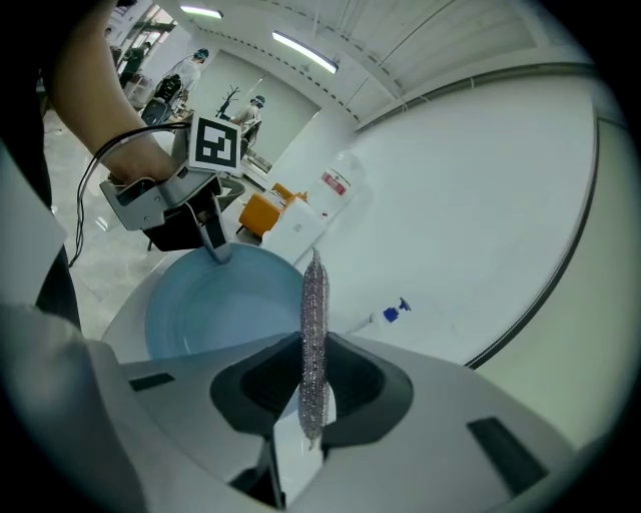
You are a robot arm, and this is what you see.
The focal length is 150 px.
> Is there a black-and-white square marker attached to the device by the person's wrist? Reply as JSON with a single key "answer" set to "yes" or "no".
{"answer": "yes"}
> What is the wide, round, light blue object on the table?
A basin
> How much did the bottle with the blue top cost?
The photo doesn't show what the bottle with the blue top cost, so I can't tell.
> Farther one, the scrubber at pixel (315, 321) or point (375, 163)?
Point (375, 163)
